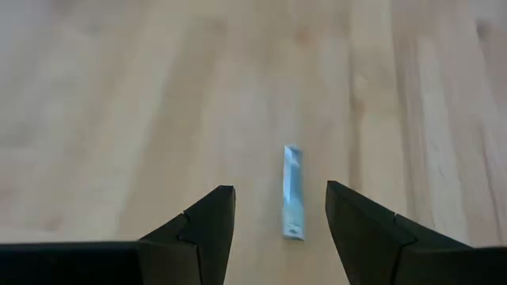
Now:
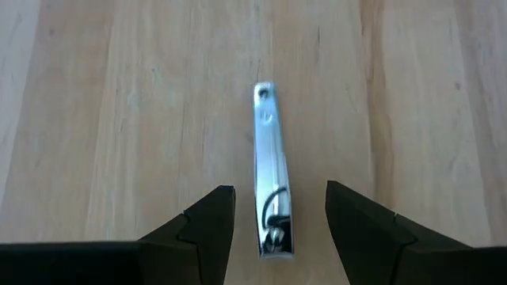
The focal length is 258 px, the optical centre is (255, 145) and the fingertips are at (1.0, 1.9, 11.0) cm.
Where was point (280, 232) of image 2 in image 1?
[298, 228]
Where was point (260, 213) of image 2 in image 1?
[285, 219]
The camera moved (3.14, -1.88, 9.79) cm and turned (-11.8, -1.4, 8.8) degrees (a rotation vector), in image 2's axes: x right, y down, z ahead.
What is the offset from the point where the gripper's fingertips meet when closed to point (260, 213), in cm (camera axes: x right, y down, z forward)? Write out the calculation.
Same point in image 1: (285, 219)
Lens distortion: small
Without the rotation = (285, 219) rotated by (11.8, 1.4, -8.8) degrees = (297, 159)
Parallax in y = 159 - 213 = -54 px
Pixels from centre = 159 - 145 = 14 px
Depth = (focal length × move down - pixels from centre × move ahead) / parallax = (258 × (-1.88) - 14 × 9.79) / (-54) = (-485.04 - 137.06) / (-54) = -622.1 / (-54) = 11.5 cm
Right of the camera = (x - centre x) × depth / focal length = (260 - 255) × 11.5 / 258 = 0.2 cm
Down from the camera = (y - centre y) × depth / focal length = (213 - 145) × 11.5 / 258 = 3.0 cm
From the fingertips = (right, down, depth) - fingertips = (0.2, 3.0, 11.5) - (1.0, 1.9, 11.0) = (-0.8, 1.1, 0.5) cm
Would closing now pinch that exact spot? maybe
